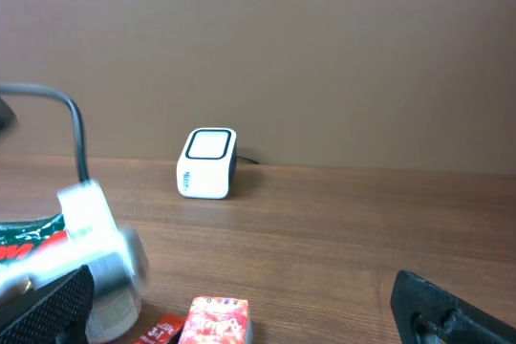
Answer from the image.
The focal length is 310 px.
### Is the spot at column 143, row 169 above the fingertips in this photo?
Yes.

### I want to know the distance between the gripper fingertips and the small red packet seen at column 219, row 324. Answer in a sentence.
From the end effector fingertips to the small red packet seen at column 219, row 324 it is 20.2 cm.

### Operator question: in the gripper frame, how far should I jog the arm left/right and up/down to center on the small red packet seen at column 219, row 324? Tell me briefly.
You'd move 2.1 cm to the left and 16.3 cm down.

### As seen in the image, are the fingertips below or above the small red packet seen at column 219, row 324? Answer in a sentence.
In the image, the fingertips are above the small red packet seen at column 219, row 324.

